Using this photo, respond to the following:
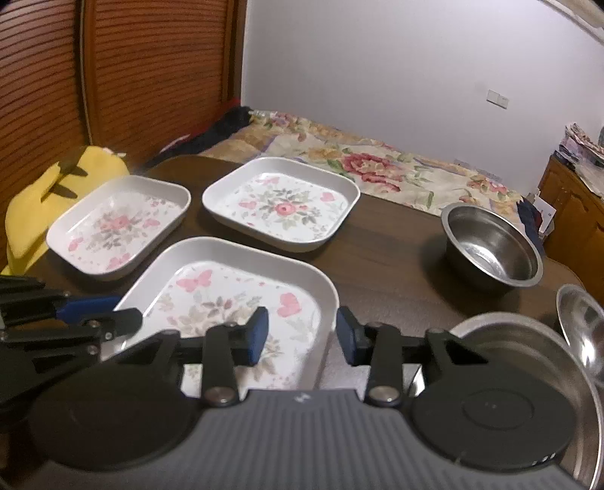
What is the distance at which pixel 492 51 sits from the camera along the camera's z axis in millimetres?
1132

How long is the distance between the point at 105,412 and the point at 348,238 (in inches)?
9.64

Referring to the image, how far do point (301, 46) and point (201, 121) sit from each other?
1.120 meters

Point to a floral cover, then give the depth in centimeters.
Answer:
[378,158], 109.4 centimeters

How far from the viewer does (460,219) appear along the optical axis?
0.264m

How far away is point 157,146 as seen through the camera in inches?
32.15

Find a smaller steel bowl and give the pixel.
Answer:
[581,328]

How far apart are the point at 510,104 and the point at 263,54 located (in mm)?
1785

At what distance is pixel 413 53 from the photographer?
1358 millimetres

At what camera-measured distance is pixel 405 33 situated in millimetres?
1287

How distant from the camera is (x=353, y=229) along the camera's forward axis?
276mm

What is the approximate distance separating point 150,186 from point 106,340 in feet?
0.693

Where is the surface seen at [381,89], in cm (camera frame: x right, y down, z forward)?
(51.1, -107.0, 159.3)

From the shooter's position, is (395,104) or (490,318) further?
(395,104)

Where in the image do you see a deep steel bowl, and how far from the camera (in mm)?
(491, 245), 262 mm

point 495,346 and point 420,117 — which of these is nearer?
point 495,346

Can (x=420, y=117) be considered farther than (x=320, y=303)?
Yes

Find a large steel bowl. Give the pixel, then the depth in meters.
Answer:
(529, 339), 0.128 meters

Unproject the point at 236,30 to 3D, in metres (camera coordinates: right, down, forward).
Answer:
(-0.290, -0.923, 0.876)

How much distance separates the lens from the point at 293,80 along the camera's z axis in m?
1.733

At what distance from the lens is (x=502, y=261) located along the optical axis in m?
0.253
